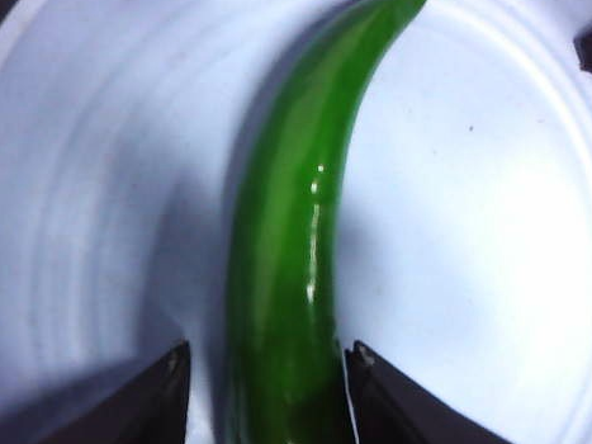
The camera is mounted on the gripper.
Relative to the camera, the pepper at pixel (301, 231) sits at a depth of 0.12 m.
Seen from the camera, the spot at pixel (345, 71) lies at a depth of 0.13 m.
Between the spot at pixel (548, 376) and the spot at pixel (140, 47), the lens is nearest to the spot at pixel (140, 47).
